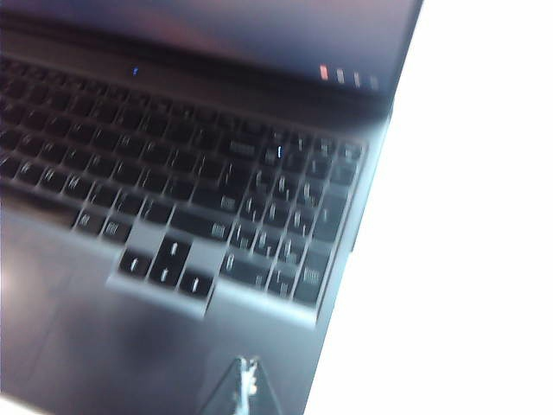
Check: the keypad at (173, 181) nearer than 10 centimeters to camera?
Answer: no
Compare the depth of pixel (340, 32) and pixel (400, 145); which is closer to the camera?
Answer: Pixel (340, 32) is the nearer one.
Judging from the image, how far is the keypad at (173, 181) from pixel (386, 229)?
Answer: 14.1 centimeters or so.
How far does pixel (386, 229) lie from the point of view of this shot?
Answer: Looks like 25.2 centimeters.
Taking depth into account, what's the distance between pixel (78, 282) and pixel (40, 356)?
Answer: Close to 4.8 centimeters.
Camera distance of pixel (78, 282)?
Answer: I'd say 24.7 centimeters.
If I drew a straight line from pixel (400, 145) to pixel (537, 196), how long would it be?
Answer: Roughly 8.8 centimeters.
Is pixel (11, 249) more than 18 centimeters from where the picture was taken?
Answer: yes
